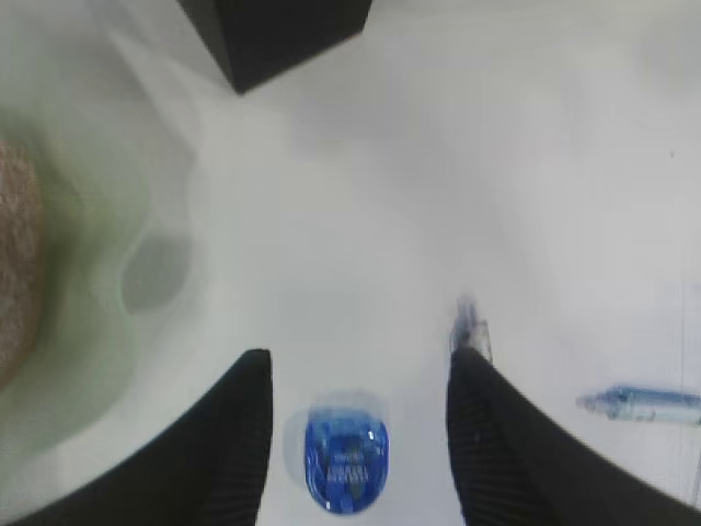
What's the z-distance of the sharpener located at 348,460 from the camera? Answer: 8.9 inches
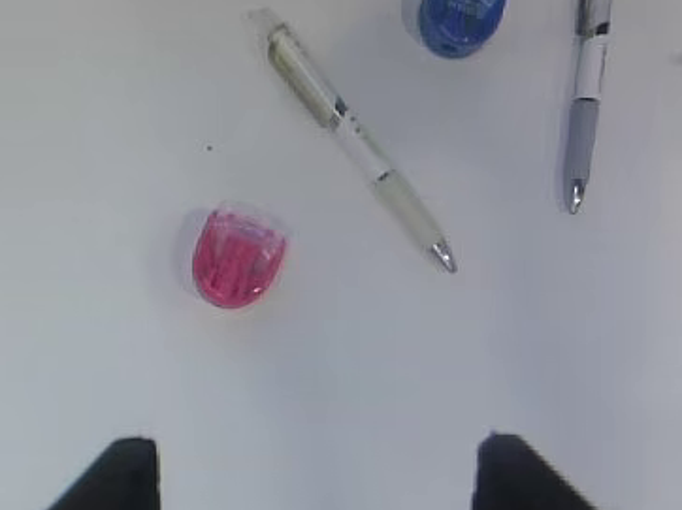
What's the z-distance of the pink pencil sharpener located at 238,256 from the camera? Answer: 15.6 inches
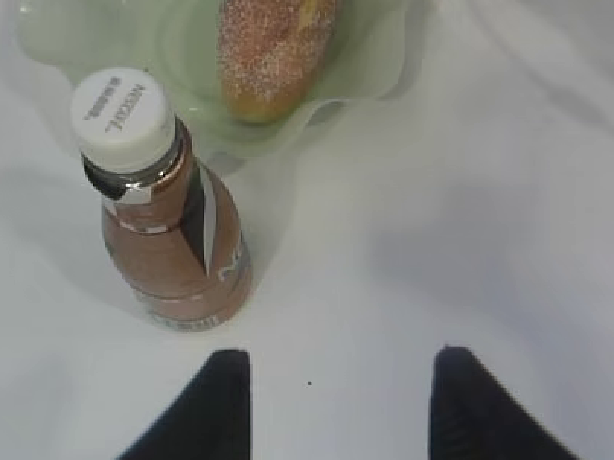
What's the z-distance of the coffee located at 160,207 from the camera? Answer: 10.5 inches
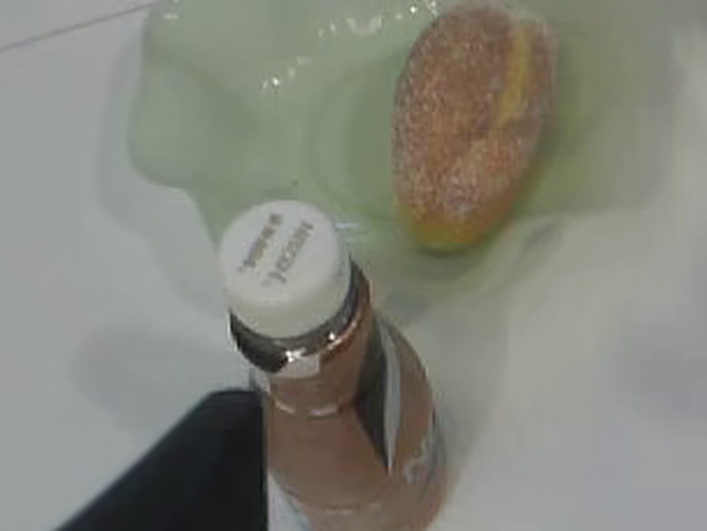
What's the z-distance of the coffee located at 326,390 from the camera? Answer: 12.4 inches
